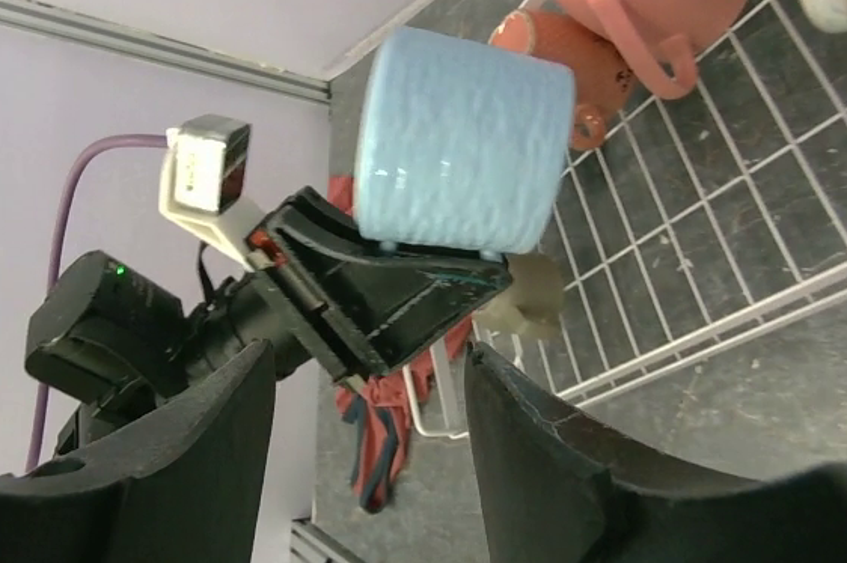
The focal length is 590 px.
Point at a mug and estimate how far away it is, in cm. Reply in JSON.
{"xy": [544, 35], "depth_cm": 36.5}
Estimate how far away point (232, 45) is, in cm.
89.0
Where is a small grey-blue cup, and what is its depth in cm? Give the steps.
Position in the image: (467, 119)
Edges: (361, 128), (564, 164)
Apparent size = √((564 - 361)² + (164 - 128)²) = 206 px
True size ≈ 8.5 cm
Distance = focal length × true size / apparent size = 590 × 8.5 / 206 = 24.3 cm
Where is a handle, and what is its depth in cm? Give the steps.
Position in the image: (588, 134)
Edges: (587, 104), (587, 149)
Apparent size = 149 - 104 = 45 px
True size ≈ 3.0 cm
Distance = focal length × true size / apparent size = 590 × 3.0 / 45 = 39.3 cm
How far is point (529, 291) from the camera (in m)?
0.43
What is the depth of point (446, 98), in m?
0.23
